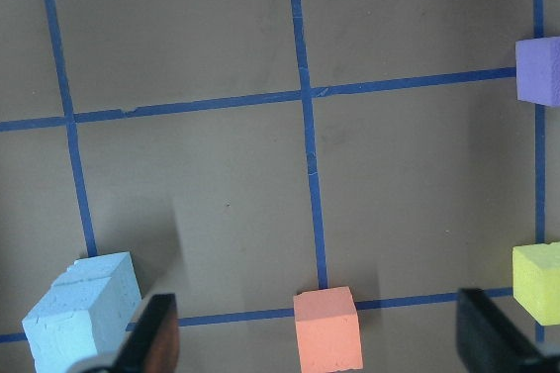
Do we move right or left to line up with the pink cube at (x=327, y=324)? right
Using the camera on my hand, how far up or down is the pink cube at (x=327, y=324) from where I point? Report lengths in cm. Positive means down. 15.1
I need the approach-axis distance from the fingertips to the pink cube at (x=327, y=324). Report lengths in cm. 27.2
